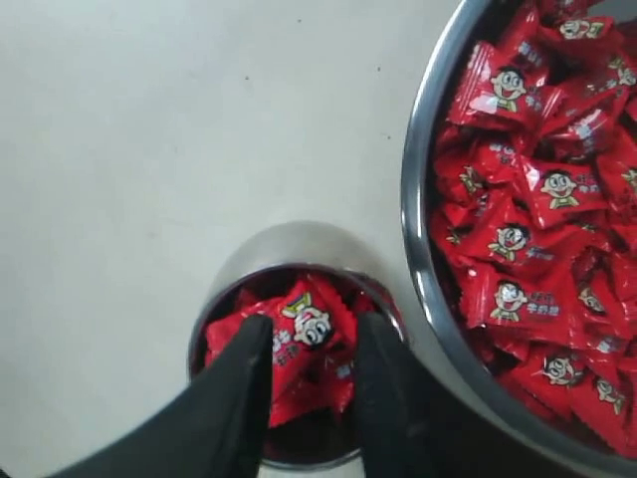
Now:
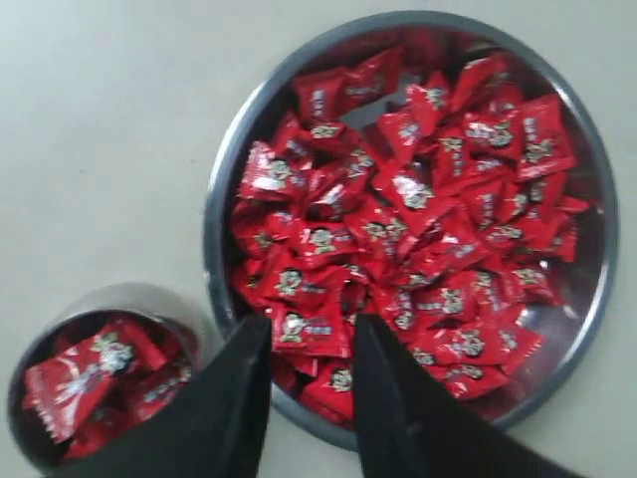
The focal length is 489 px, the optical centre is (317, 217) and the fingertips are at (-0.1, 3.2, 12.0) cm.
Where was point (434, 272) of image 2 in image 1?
out of view
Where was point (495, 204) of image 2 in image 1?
out of view
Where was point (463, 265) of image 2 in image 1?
out of view
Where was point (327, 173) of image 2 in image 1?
[572, 93]
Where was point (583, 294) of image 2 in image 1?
out of view
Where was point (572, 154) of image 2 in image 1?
out of view
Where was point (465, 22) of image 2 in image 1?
out of view
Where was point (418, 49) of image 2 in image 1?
out of view
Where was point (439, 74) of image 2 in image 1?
out of view
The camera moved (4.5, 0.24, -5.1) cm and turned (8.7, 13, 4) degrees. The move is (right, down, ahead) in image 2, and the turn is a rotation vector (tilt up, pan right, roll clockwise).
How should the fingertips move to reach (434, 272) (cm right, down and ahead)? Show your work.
In image 1: out of view, so can't triangulate
Depth by eye ≈ 27.2 cm
Right of the camera = (x − centre x) × depth ÷ focal length = (434 − 317) × 27.2 ÷ 489 = 6.5 cm
Down from the camera = (y − centre y) × depth ÷ focal length = (272 − 217) × 27.2 ÷ 489 = 3.1 cm
Offset = (right, down, depth) − fingertips = (6.5, 3.1, 27.2) − (-0.1, 3.2, 12.0) = (6.6, -0.1, 15.2) cm
Between the fingers? no
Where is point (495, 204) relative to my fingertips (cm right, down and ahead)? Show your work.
In image 1: out of view, so can't triangulate
Depth by eye ≈ 28.8 cm
Right of the camera = (x − centre x) × depth ÷ focal length = (495 − 317) × 28.8 ÷ 489 = 10.5 cm
Down from the camera = (y − centre y) × depth ÷ focal length = (204 − 217) × 28.8 ÷ 489 = -0.8 cm
Offset = (right, down, depth) − fingertips = (10.5, -0.8, 28.8) − (-0.1, 3.2, 12.0) = (10.6, -4.0, 16.8) cm
Between the fingers? no
